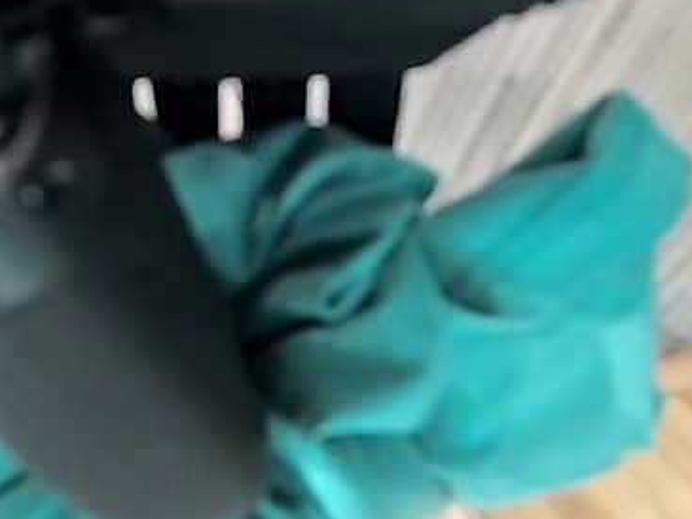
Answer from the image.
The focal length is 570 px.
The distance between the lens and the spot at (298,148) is ten centimetres.
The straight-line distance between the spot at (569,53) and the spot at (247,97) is seventy-nine centimetres.
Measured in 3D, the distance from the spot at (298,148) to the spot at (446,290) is three centimetres.
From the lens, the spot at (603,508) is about forty-six centimetres away.
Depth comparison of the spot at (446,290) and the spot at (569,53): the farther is the spot at (569,53).
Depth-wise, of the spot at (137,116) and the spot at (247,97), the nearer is the spot at (137,116).
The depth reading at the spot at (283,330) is nine centimetres.
